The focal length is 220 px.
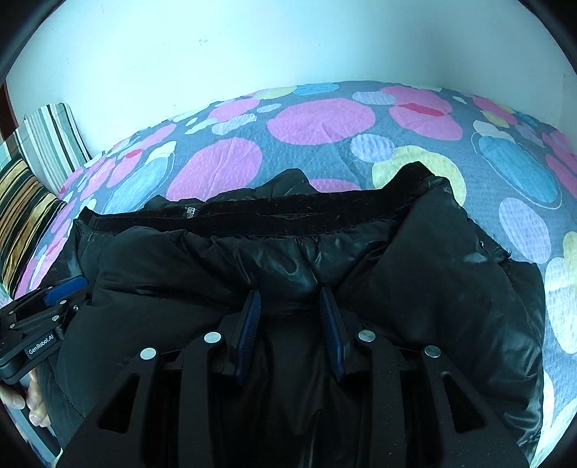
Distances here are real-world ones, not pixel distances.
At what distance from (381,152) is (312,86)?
0.307 m

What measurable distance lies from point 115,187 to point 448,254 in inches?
19.67

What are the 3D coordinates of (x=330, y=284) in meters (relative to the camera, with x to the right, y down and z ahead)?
(0.020, 0.023, 0.112)

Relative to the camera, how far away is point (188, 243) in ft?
0.394

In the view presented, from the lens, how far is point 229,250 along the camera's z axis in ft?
0.384

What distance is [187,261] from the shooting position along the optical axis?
11.7 centimetres

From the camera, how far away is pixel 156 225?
0.148 metres

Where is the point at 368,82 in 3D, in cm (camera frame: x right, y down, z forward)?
(16.8, -35.0, 37.3)

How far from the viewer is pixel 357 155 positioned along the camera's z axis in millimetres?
210

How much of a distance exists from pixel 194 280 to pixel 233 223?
4.2 cm

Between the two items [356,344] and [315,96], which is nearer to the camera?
[356,344]

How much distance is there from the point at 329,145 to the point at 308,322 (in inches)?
7.67

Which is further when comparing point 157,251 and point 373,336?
point 157,251

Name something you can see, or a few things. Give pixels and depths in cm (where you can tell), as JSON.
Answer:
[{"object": "band", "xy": [289, 216]}, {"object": "jacket", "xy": [415, 288], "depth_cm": 8.9}, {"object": "white wall", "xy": [289, 54], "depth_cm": 37.4}]

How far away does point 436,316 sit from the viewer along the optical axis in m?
0.079

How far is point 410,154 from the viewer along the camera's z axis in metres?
0.197

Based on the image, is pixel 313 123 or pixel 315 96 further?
pixel 315 96

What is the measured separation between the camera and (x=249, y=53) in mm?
379
